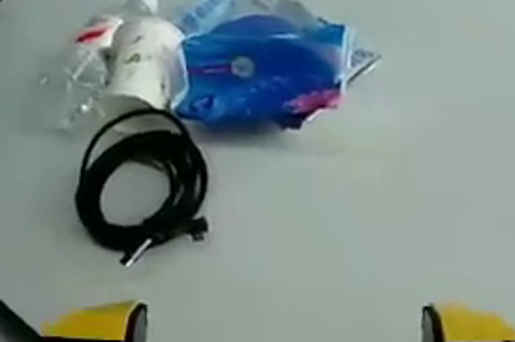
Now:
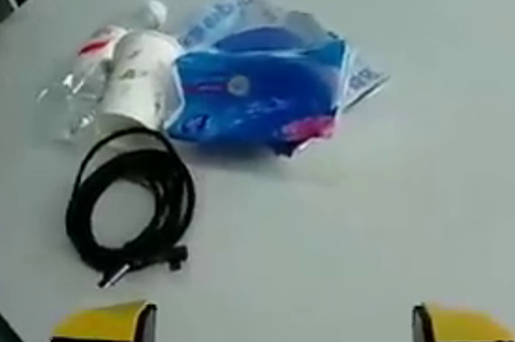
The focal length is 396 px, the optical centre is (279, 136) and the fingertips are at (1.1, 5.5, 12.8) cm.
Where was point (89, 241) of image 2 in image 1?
[100, 221]
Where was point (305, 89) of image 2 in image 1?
[307, 67]
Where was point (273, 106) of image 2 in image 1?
[277, 84]
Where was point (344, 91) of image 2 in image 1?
[346, 66]
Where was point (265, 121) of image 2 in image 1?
[272, 97]
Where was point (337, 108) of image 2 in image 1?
[341, 81]
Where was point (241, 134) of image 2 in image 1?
[248, 111]
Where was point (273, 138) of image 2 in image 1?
[281, 111]
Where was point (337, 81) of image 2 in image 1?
[339, 58]
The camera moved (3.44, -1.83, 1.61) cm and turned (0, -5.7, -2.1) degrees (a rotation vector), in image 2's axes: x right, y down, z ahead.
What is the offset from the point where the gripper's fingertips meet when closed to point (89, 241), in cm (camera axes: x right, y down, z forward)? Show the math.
Match in image 1: (100, 221)
Lens distortion: too large to triangulate
Estimated depth ~ 25.6 cm
Right of the camera ~ -13.8 cm
Down from the camera ~ 7.6 cm
Offset = (right, down, depth) - fingertips = (-13.8, 7.6, 25.6) - (1.1, 5.5, 12.8) = (-14.9, 2.1, 12.8) cm
Would closing now pinch that exact spot? no
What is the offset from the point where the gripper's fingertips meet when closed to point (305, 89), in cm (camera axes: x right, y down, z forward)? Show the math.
Match in image 1: (307, 67)
Lens distortion: small
With the camera's turn undone = (307, 67) rotated by (0, 5.7, 2.1) degrees = (350, 68)
Shift in x = 350 - 305 = 45 px
Pixels from centre = 350 - 279 = 71 px
Depth = (focal length * move right - pixels from centre * move ahead) / shift = (396 * 3.44 - 71 * 1.61) / 45 = (1362.24 - 114.31) / 45 = 1247.93 / 45 = 27.7 cm
Right of the camera = (x - centre x) * depth / focal length = (305 - 279) * 27.7 / 396 = 1.8 cm
Down from the camera = (y - centre y) * depth / focal length = (89 - 136) * 27.7 / 396 = -3.3 cm
Offset = (right, down, depth) - fingertips = (1.8, -3.3, 27.7) - (1.1, 5.5, 12.8) = (0.7, -8.8, 14.9) cm
Would closing now pinch that exact spot? no
